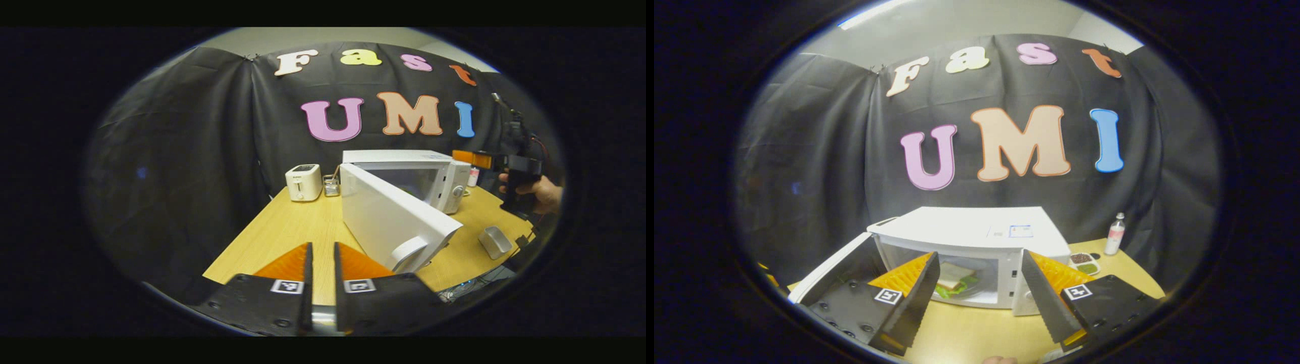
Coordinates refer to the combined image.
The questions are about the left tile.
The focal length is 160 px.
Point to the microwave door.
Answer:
[388,217]

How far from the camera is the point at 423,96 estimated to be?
61.3 cm

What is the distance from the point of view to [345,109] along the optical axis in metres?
0.733

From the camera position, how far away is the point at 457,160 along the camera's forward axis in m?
0.372

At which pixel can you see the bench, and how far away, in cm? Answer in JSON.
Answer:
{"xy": [282, 232], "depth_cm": 51.2}

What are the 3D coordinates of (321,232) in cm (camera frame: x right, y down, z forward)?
(-0.5, 16.9, 49.9)

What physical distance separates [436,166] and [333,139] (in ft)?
1.801

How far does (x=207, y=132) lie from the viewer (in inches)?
21.42

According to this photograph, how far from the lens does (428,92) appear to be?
591mm

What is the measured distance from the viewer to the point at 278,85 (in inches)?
27.79

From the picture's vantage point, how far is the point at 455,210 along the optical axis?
430 mm

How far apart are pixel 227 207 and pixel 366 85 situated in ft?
3.278

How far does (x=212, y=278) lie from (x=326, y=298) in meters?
0.292

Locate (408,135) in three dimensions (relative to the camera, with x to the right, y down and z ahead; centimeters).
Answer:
(46.0, -31.2, 73.9)

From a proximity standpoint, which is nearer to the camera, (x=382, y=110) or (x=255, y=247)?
(x=255, y=247)

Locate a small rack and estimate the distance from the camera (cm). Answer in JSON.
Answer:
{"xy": [331, 186], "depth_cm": 76.8}

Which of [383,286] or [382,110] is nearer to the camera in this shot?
[383,286]

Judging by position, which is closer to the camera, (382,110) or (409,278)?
(409,278)

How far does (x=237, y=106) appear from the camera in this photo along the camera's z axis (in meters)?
0.670

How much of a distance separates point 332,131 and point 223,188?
2.111 ft
